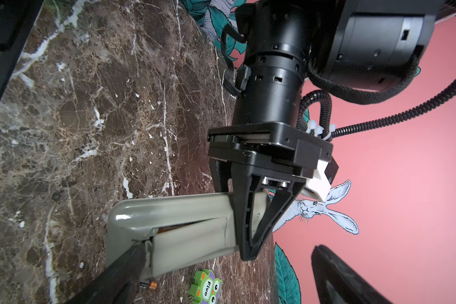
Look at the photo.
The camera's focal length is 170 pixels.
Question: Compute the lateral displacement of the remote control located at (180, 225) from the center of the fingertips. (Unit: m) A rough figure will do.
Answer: 0.03 meters left.

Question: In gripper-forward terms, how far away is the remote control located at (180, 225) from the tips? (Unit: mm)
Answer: 25 millimeters.

